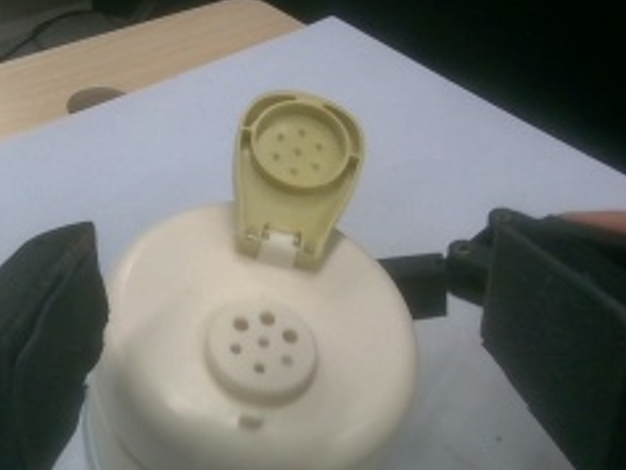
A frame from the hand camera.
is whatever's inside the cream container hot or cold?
Can't tell from the photo.
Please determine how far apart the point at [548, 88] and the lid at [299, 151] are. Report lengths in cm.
61.4
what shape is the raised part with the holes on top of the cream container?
It's a round, flat-topped disc.
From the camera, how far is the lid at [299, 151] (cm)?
14.6
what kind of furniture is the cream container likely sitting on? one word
Table
